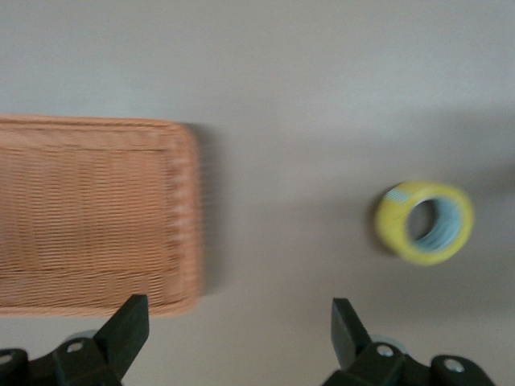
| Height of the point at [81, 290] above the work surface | 3 cm. |
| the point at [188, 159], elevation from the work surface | 6 cm. |
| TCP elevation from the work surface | 27 cm. |
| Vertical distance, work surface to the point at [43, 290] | 3 cm. |
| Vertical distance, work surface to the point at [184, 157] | 6 cm. |
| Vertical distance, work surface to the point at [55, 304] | 5 cm. |
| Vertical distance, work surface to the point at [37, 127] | 6 cm. |
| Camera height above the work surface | 42 cm. |
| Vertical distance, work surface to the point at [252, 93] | 0 cm. |
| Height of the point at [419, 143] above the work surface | 0 cm. |
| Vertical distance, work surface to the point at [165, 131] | 6 cm. |
